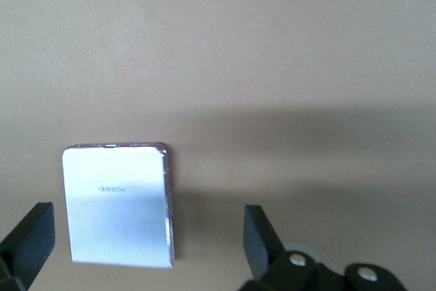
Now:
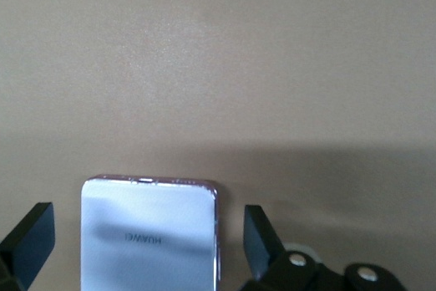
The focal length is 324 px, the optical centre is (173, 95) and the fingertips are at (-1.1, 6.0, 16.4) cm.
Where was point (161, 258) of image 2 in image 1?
[127, 203]
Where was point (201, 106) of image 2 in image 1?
[151, 86]
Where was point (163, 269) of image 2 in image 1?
[128, 210]
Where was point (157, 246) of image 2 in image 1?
[123, 194]
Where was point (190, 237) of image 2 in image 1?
[146, 185]
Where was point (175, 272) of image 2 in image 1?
[138, 211]
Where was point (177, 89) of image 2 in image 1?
[131, 74]
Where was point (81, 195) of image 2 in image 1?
[62, 161]
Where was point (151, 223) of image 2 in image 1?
[117, 177]
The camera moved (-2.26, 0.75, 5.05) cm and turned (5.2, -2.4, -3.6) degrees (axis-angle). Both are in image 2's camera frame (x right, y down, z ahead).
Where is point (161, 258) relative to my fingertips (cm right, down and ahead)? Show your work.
In image 1: (127, 203)
Lens distortion: small
Without the rotation = (127, 203) rotated by (-5.2, 2.4, 3.6) degrees = (132, 233)
Disparity in x = 132 - 161 = -29 px
Pixels from centre = 132 - 173 = -41 px
Depth = (focal length × move right - pixels from centre × move ahead) / disparity = (324 × (-2.26) - (-41) × 5.05) / (-29) = (-732.24 - (-207.05)) / (-29) = -525.19 / (-29) = 18.1 cm
Right of the camera = (x - centre x) × depth / focal length = (161 - 173) × 18.1 / 324 = -0.7 cm
Down from the camera = (y - centre y) × depth / focal length = (258 - 95) × 18.1 / 324 = 9.1 cm
From the fingertips = (right, down, depth) - fingertips = (-0.7, 9.1, 18.1) - (-1.1, 6.0, 16.4) = (0.4, 3.1, 1.7) cm
Between the fingers? no
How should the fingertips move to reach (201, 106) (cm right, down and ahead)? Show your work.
In image 1: (151, 86)
Lens distortion: small
Without the rotation = (151, 86) rotated by (-5.2, 2.4, 3.6) degrees = (164, 114)
Disparity in x = 164 - 201 = -37 px
Pixels from centre = 164 - 173 = -9 px
Depth = (focal length × move right - pixels from centre × move ahead) / disparity = (324 × (-2.26) - (-9) × 5.05) / (-37) = (-732.24 - (-45.45)) / (-37) = -686.79 / (-37) = 18.6 cm
Right of the camera = (x - centre x) × depth / focal length = (201 - 173) × 18.6 / 324 = 1.6 cm
Down from the camera = (y - centre y) × depth / focal length = (106 - 95) × 18.6 / 324 = 0.6 cm
From the fingertips = (right, down, depth) - fingertips = (1.6, 0.6, 18.6) - (-1.1, 6.0, 16.4) = (2.7, -5.4, 2.2) cm
Between the fingers? no
